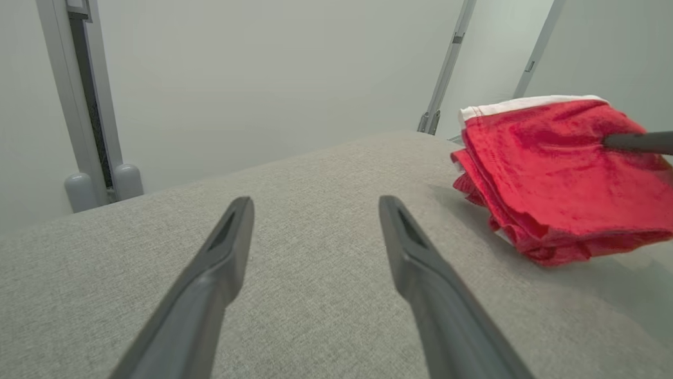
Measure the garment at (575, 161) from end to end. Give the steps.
True span ≈ 14.8 cm
Opposite edges: (565, 95), (591, 257)
Span in pixels = sqrt((591 - 565)^2 + (257 - 95)^2) = 164 px
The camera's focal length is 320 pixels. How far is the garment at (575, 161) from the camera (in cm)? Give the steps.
Distance = focal length * true span / span in pixels = 320 * 14.8 / 164 = 28.9 cm
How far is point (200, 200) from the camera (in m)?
0.300
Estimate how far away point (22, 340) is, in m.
0.159
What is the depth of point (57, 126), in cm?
45.7
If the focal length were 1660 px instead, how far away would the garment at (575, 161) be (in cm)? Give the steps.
Distance = focal length * true span / span in pixels = 1660 * 14.8 / 164 = 149.8 cm
